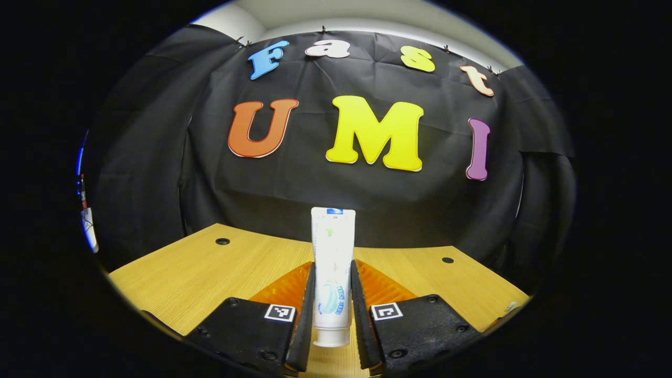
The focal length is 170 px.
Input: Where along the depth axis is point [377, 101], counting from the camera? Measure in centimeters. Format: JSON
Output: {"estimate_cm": 52.1}
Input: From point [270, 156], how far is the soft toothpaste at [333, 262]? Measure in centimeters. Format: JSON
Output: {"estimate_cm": 52.8}
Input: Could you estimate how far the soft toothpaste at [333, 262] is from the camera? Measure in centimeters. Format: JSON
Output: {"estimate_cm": 12.2}
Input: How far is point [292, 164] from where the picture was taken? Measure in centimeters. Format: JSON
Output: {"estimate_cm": 56.0}
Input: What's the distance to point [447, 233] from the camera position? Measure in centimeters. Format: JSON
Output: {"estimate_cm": 58.5}
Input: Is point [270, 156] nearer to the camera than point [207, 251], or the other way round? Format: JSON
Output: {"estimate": "point [207, 251]"}
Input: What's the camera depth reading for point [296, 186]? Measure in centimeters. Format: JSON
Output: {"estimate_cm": 56.7}
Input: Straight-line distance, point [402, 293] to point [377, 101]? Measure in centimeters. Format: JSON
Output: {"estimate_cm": 64.3}
